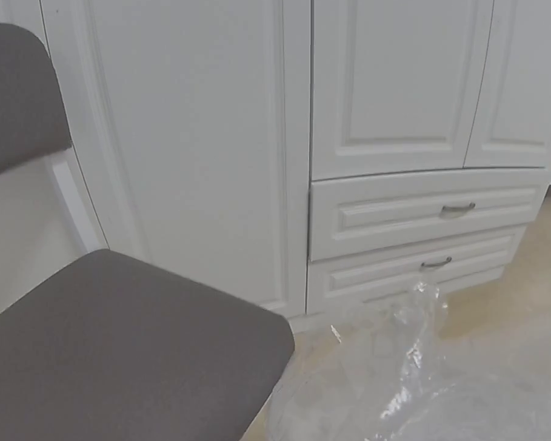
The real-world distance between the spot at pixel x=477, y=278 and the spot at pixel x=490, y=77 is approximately 0.659 m.
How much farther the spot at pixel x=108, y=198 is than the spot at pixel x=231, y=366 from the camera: 0.258 m.
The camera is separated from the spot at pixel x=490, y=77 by 0.603 m.
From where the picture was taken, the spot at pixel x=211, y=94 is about 0.497 m away.
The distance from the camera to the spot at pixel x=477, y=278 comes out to 0.950 m.
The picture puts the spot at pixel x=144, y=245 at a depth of 0.582 m.
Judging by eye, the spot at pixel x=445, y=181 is 0.689 m from the camera.
